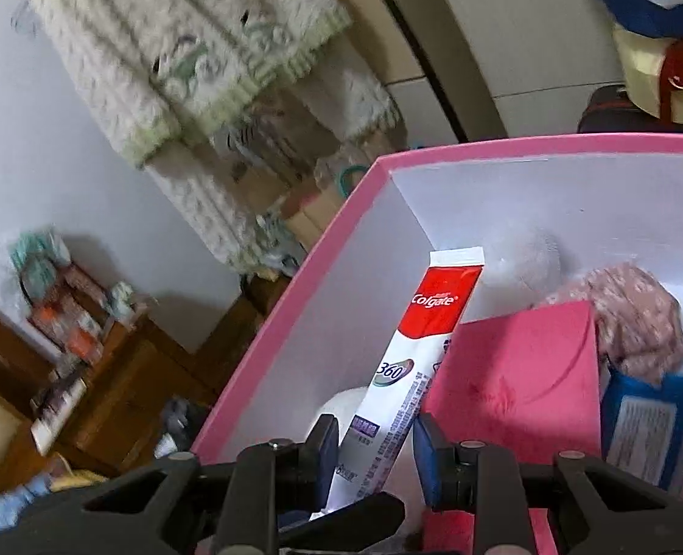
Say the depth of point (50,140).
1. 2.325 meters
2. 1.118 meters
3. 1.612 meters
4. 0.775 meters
2. 1.118 meters
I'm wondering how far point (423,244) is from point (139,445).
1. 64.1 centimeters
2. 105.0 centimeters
2. 105.0 centimeters
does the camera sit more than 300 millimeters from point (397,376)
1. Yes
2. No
2. No
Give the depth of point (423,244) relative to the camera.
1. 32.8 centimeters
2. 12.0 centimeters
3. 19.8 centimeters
1. 32.8 centimeters
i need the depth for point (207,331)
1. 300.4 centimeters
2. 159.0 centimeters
2. 159.0 centimeters
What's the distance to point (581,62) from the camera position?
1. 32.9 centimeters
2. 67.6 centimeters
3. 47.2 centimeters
2. 67.6 centimeters
